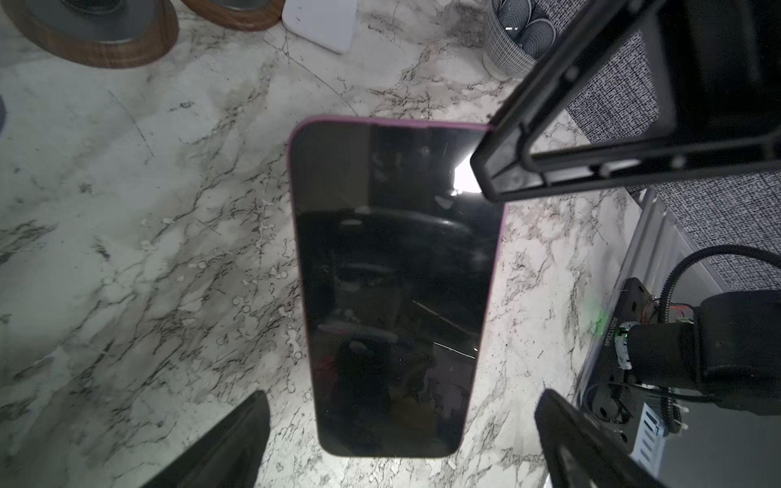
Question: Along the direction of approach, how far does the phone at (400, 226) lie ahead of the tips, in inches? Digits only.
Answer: 0.9

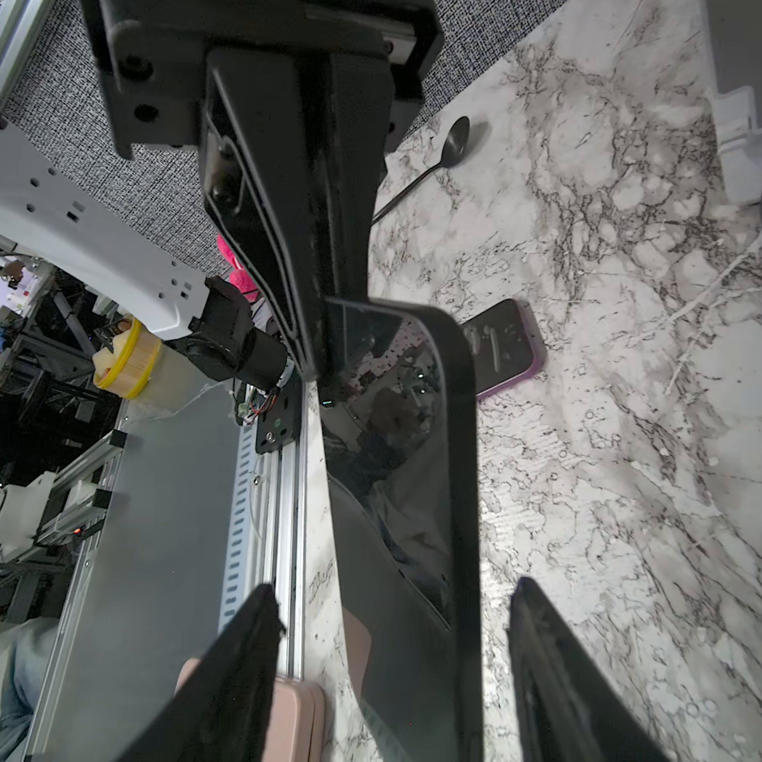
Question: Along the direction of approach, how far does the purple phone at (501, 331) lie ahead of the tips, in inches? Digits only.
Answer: 10.3

